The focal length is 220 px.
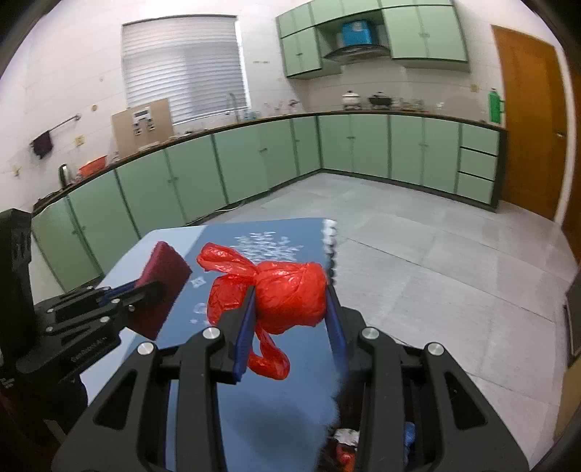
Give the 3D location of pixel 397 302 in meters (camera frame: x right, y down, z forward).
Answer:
(0.474, 0.294, 0.890)

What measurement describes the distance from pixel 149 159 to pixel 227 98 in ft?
4.206

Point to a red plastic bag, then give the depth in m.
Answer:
(291, 294), 0.105 m

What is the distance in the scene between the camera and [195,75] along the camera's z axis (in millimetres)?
1760

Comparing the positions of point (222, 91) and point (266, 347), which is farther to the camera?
point (222, 91)

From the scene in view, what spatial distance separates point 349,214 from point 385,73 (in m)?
1.901

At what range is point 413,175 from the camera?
1897 mm

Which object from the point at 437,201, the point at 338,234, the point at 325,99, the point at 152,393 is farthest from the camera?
the point at 325,99

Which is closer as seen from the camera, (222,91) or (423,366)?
(423,366)

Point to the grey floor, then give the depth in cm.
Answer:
(436, 272), 98.7 cm

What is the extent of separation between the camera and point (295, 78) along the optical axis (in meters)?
2.575

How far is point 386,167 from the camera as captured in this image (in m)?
2.089

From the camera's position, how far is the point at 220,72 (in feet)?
6.298

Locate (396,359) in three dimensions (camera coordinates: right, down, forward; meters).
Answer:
(0.036, 0.042, 0.061)

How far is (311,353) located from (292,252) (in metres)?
0.229

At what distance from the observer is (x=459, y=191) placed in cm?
159.1

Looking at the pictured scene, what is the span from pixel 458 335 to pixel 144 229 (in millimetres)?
2120

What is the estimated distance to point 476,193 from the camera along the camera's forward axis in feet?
4.763

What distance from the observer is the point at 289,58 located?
7.425 feet
